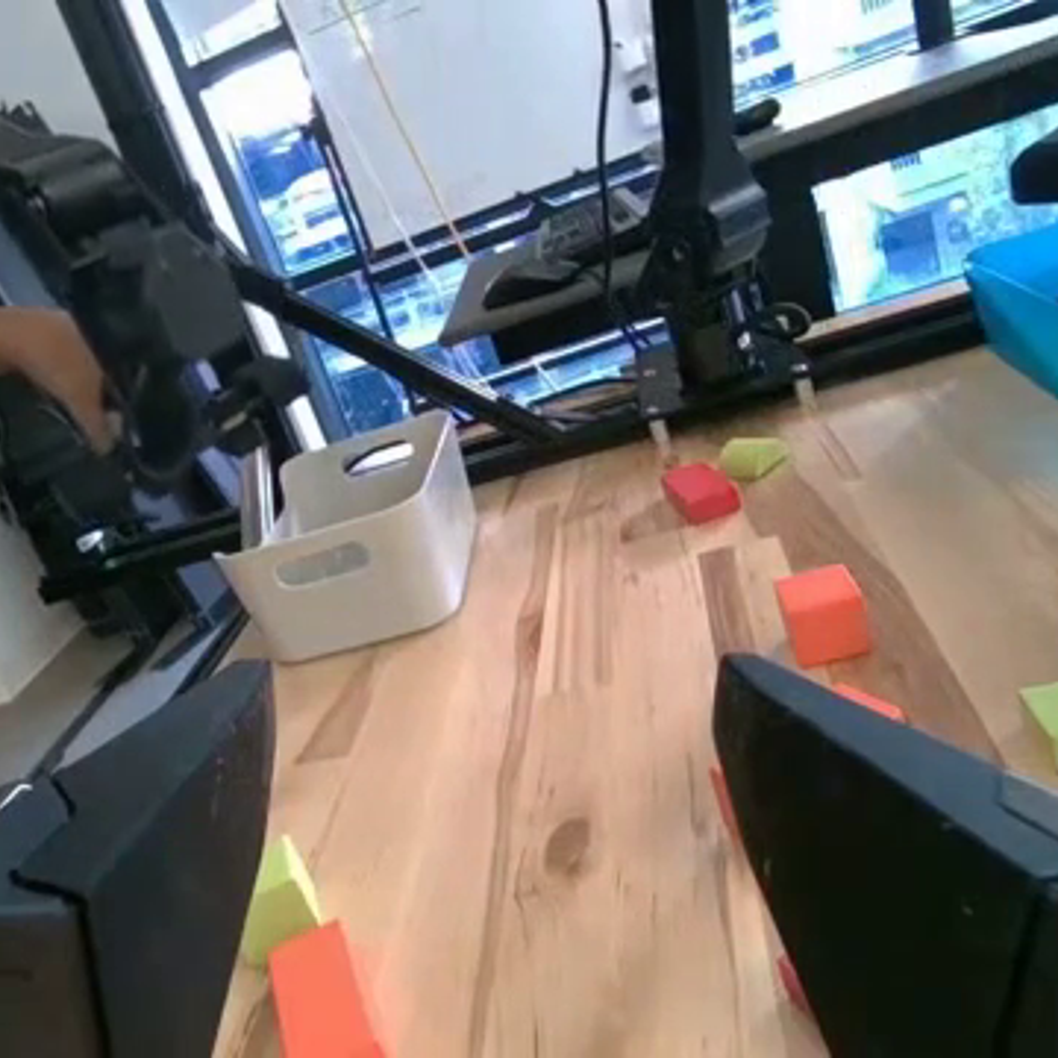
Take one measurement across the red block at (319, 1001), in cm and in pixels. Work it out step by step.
True span ≈ 2.9 cm
Endpoints: (276, 1016), (360, 988)
Apparent span = √((360 - 276)² + (1016 - 988)²) = 89 px
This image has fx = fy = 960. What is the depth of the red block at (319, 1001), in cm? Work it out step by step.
Distance = focal length × true span / apparent span = 960 × 2.9 / 89 = 31.3 cm
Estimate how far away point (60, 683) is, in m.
2.855
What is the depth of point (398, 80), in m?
3.138
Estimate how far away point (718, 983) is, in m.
0.284
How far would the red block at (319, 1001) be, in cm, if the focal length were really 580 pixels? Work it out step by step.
Distance = focal length × true span / apparent span = 580 × 2.9 / 89 = 18.9 cm
